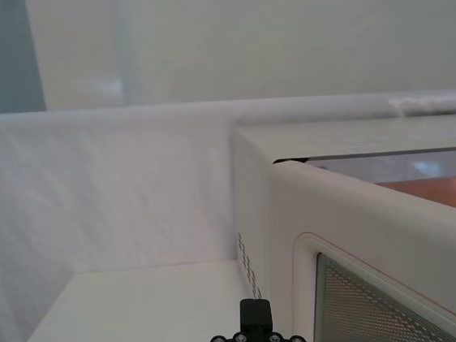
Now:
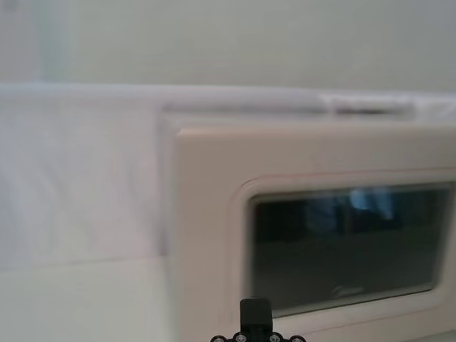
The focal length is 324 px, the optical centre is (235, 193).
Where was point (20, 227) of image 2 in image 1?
[109, 234]
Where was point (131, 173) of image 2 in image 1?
[205, 184]
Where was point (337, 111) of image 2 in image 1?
[407, 115]
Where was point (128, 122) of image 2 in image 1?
[202, 137]
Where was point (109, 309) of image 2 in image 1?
[192, 312]
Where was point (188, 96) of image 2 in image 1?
[257, 109]
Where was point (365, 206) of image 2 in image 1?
hidden
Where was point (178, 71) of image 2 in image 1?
[244, 82]
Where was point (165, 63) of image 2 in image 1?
[232, 75]
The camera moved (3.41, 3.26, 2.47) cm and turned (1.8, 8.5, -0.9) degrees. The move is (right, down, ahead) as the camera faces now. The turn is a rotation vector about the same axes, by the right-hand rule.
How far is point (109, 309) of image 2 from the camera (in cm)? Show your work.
Same point in image 1: (192, 312)
Lens distortion: small
Without the rotation = (192, 312) rotated by (-1.8, -8.5, 0.9) degrees = (139, 327)
Shift in x = 139 - 109 = 30 px
Pixels from centre = 139 - 235 = -96 px
Depth = (focal length * move right - pixels from centre * move ahead) / shift = (324 * 3.41 - (-96) * 2.47) / 30 = (1104.84 - (-237.12)) / 30 = 1341.96 / 30 = 44.7 cm
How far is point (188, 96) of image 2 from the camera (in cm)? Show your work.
Same point in image 1: (257, 109)
Lens distortion: small
Without the rotation = (257, 109) rotated by (-1.8, -8.5, 0.9) degrees = (210, 120)
Shift in y = 120 - 96 = 24 px
Pixels from centre = 120 - 193 = -73 px
Depth = (focal length * move down - pixels from centre * move ahead) / shift = (324 * 3.26 - (-73) * 2.47) / 24 = (1056.24 - (-180.31)) / 24 = 1236.55 / 24 = 51.5 cm
